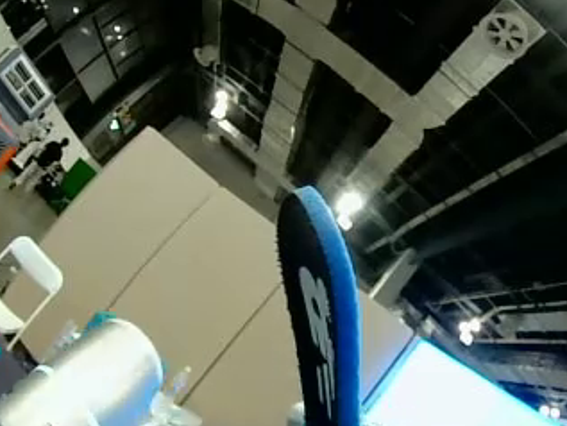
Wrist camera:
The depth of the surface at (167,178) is 2.52m.
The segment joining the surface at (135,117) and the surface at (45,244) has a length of 7.59m.
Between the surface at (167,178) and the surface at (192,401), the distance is 1.44m.
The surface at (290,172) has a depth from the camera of 9.67m.
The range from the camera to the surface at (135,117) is 9.03m.
